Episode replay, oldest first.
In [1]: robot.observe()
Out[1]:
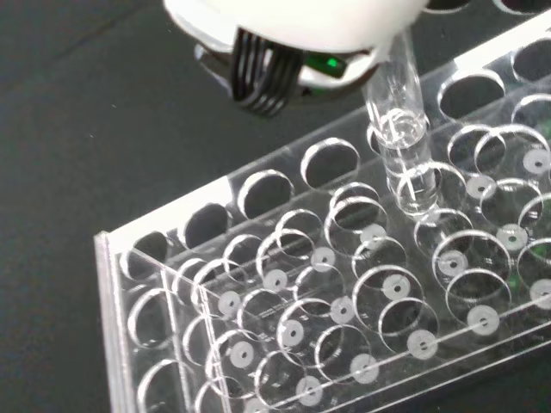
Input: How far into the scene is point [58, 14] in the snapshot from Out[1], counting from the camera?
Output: Point [58, 14] in the snapshot from Out[1] sits about 15.6 inches away.
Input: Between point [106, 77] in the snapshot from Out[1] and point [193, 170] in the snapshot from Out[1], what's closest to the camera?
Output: point [193, 170] in the snapshot from Out[1]
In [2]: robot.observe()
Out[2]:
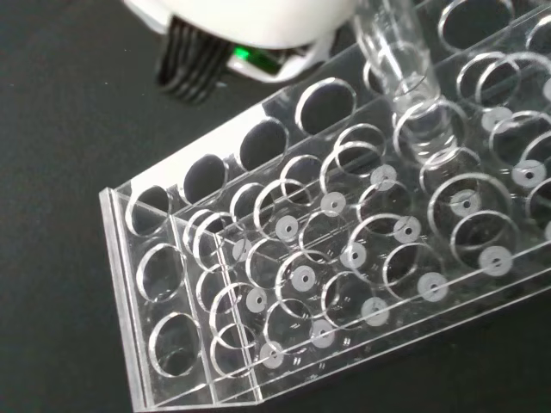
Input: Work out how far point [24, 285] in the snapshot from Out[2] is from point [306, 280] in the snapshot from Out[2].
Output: Just about 7.2 inches.
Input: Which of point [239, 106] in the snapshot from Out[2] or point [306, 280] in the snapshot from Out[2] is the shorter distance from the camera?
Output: That's point [306, 280] in the snapshot from Out[2].
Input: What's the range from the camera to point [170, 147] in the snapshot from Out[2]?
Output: Estimated at 11.3 inches.
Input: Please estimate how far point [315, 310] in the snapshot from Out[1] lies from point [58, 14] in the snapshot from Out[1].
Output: About 12.2 inches, straight-line.
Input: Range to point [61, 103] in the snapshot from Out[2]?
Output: That's 13.3 inches.
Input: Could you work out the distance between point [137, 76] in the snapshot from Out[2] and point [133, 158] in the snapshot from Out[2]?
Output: About 2.1 inches apart.
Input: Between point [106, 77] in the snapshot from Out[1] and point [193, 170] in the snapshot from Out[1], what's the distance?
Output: I'd say 4.3 inches.
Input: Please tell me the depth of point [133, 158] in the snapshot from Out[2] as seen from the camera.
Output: It's 11.7 inches away.
